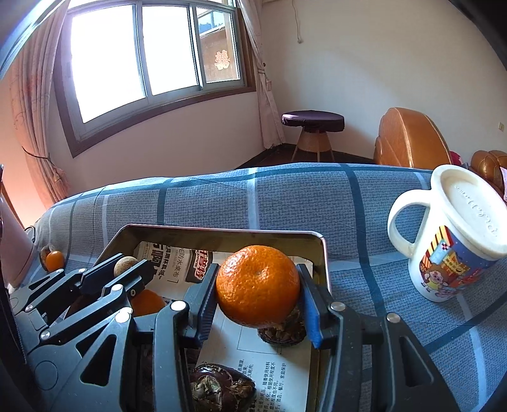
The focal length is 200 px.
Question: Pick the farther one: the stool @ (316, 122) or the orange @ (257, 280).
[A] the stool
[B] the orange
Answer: A

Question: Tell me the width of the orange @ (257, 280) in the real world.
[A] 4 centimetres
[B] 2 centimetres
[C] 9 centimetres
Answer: A

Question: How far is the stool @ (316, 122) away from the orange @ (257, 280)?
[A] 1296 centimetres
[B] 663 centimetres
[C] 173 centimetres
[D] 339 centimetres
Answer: C

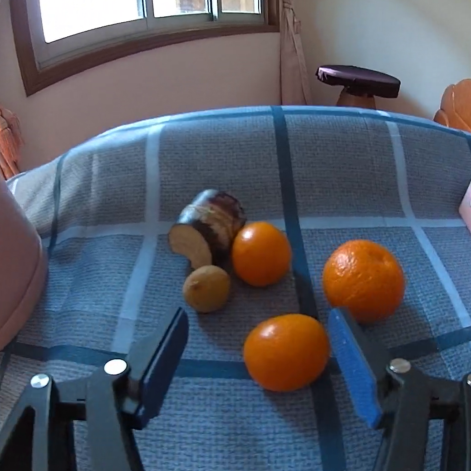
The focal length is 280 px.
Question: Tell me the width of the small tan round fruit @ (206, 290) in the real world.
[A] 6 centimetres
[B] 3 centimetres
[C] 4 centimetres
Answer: B

